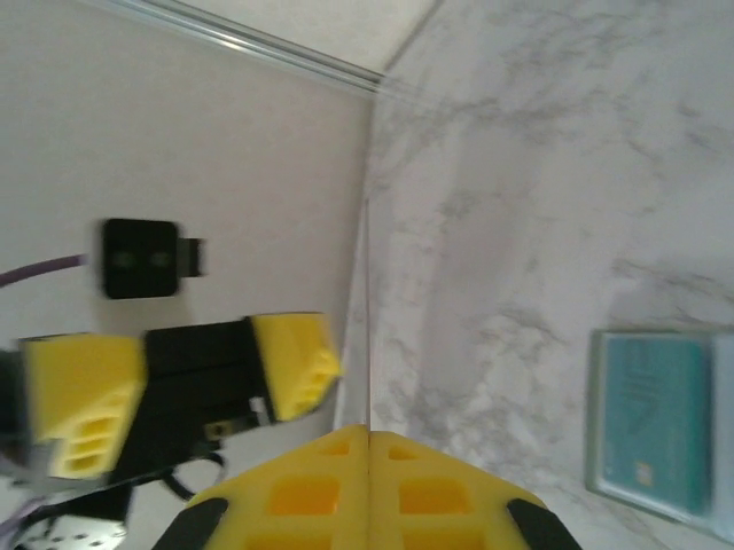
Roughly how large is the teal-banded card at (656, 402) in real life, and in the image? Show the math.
Actual span ≈ 8.9 cm
Endpoints: (654, 500), (659, 335)
Span in the image = sqrt((659 - 654)^2 + (500 - 335)^2) = 165 px
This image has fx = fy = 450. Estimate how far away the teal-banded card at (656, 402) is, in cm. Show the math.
Distance from the camera = focal length * actual span / span in the image = 450 * 8.9 / 165 = 24.3 cm
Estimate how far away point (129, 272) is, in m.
0.23
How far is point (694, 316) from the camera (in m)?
0.25
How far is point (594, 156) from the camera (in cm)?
33.7
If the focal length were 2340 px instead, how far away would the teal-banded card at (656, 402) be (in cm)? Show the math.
Distance from the camera = focal length * actual span / span in the image = 2340 * 8.9 / 165 = 126.2 cm
